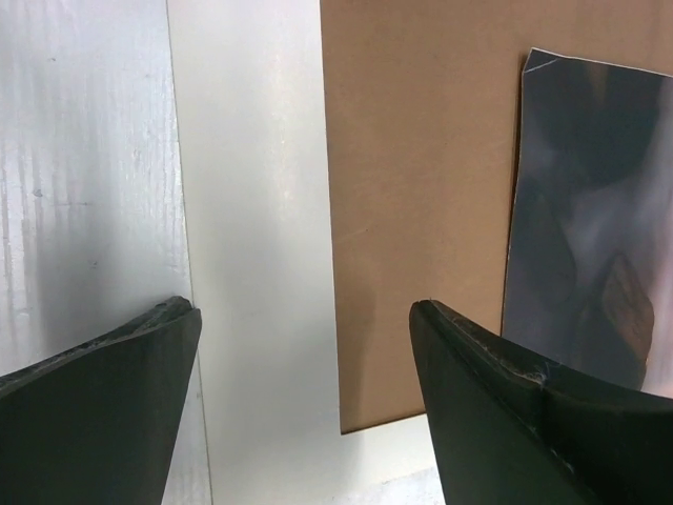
Quick one: depth of the spot at pixel (0, 309) in millimeters? Reply in plain English. 128 millimeters, roughly.
At what distance from the camera does the pale sheet at (246, 263) appear in millimeters? Reply in plain English. Maybe 157 millimeters.
camera distance: the spot at pixel (39, 359) less than the spot at pixel (23, 440)? No.
how far away is the spot at pixel (56, 73) from the camera in this shot
Measure in millimeters. Reply in plain English. The spot at pixel (56, 73) sits about 127 millimeters away.
